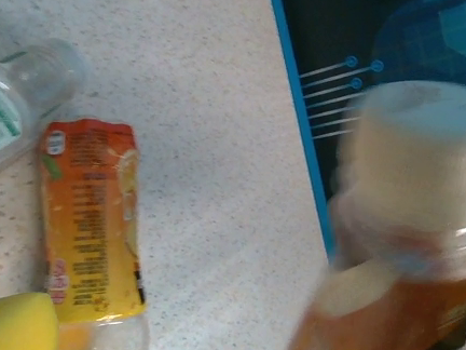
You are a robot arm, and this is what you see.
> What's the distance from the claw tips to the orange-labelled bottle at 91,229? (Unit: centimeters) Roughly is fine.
I estimate 19 centimeters.
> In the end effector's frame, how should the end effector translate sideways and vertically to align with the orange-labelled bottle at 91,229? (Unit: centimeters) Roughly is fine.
It's 10 centimeters left and 8 centimeters down in the gripper's frame.
